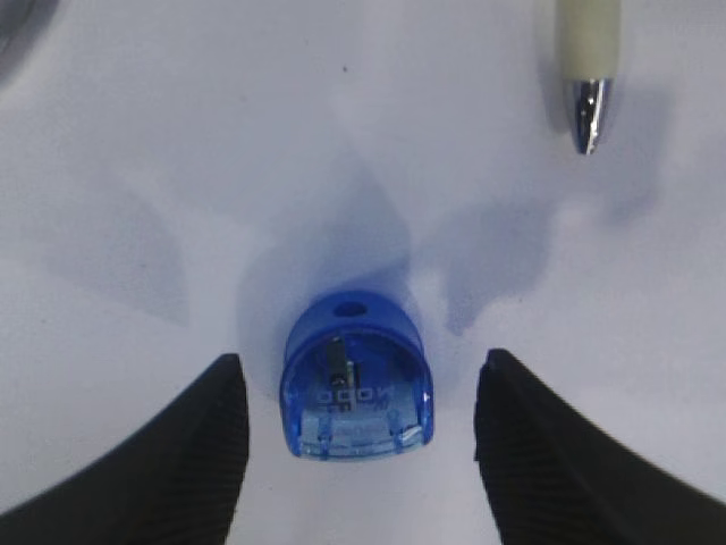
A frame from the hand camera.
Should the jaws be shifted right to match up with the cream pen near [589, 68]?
Yes.
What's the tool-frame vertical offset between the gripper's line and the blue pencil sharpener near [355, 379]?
Down by 0.6 centimeters.
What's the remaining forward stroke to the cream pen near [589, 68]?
~1.8 centimeters.
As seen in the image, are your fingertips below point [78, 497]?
No.
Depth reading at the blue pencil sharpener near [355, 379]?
~12.7 centimeters.
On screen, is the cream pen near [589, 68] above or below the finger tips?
Above.
